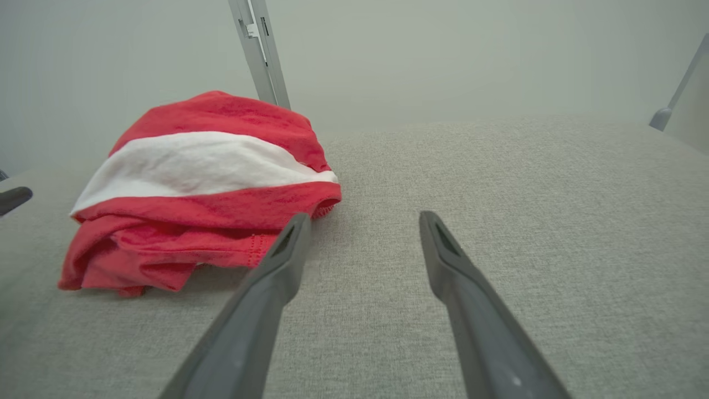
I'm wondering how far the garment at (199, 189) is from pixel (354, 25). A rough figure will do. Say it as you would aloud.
Fifty-five centimetres
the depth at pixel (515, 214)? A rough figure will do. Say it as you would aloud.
Twenty-two centimetres
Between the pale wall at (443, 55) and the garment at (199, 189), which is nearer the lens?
The garment
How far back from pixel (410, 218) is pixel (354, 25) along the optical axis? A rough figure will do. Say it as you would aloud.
Thirty-five centimetres
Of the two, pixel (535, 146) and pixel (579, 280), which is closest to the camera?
Pixel (579, 280)
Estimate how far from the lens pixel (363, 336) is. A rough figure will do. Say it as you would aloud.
Sixteen centimetres
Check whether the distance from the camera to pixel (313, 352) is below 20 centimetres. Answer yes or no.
Yes
